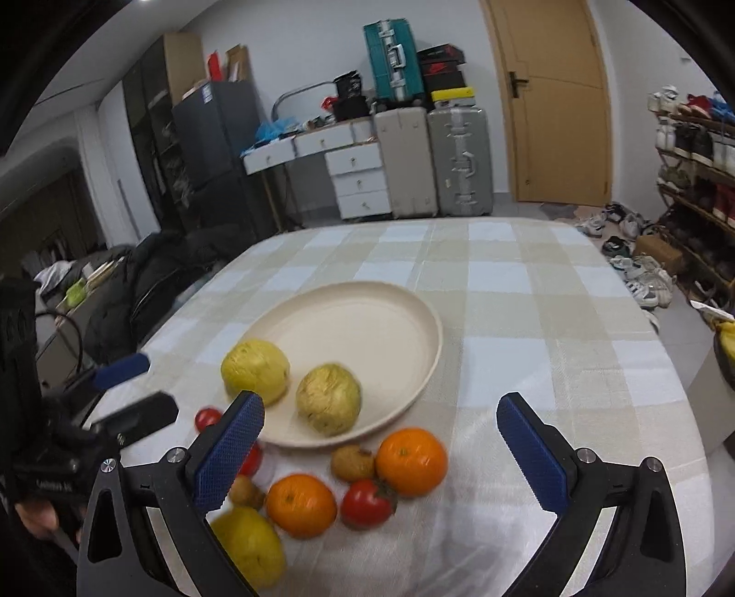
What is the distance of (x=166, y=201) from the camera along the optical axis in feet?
6.88

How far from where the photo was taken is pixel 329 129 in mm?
1484

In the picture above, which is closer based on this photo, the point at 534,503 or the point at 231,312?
the point at 534,503

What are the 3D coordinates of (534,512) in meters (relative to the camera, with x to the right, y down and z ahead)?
(0.094, 0.119, 0.122)

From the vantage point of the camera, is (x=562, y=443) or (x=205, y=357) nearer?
(x=562, y=443)

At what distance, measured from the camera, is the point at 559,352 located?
0.715ft

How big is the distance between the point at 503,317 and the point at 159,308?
0.84 meters

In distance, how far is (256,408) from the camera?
0.10m

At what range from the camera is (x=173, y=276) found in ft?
2.21

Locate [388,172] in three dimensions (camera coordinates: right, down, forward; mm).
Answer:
(49, -916, 1622)

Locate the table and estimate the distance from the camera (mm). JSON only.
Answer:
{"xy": [528, 294], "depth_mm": 293}

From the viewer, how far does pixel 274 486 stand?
0.462 feet

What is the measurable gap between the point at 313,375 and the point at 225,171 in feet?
7.40

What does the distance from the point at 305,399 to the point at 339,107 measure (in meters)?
1.94

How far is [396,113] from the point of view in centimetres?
135.3

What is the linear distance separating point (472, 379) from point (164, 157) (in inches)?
122.80

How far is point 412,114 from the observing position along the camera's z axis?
4.390 feet

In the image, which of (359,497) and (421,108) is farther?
(421,108)

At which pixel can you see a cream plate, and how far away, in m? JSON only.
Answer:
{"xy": [368, 317], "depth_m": 0.300}
